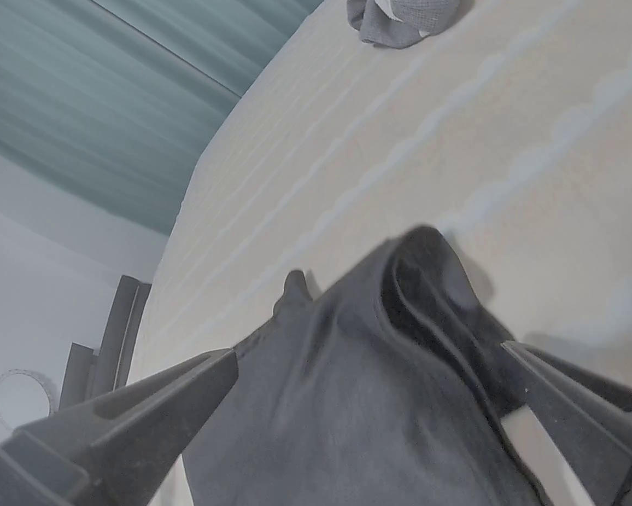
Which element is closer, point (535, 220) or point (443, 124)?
point (535, 220)

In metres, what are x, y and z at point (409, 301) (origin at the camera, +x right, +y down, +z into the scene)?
(0.039, 0.021, 0.116)

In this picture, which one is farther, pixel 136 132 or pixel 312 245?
pixel 136 132

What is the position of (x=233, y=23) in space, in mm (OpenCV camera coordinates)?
(-442, -1078, 1097)

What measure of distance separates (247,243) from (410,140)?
0.773 feet

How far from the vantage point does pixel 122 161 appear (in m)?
1.786

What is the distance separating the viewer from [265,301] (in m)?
0.260

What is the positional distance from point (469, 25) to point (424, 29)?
0.045 m

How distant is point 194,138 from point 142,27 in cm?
71.5

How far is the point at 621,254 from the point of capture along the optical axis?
66 mm

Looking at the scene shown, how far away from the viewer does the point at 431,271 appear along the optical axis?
0.386 ft

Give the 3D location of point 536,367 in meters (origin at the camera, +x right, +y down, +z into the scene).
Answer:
(0.060, 0.035, 0.064)

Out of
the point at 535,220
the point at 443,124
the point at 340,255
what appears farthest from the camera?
the point at 340,255

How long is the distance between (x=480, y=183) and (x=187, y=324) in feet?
1.503

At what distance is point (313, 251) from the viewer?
22.4 centimetres

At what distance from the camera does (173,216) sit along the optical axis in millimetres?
2267

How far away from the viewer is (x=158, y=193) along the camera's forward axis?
80.72 inches

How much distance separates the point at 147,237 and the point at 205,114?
138.1cm

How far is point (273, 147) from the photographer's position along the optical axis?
41.5cm

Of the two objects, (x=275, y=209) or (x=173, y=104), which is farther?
(x=173, y=104)

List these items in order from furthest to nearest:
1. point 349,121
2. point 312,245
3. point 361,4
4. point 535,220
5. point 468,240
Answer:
point 361,4, point 349,121, point 312,245, point 468,240, point 535,220

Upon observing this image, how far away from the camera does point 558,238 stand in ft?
0.288

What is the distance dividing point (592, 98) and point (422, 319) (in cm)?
13.2
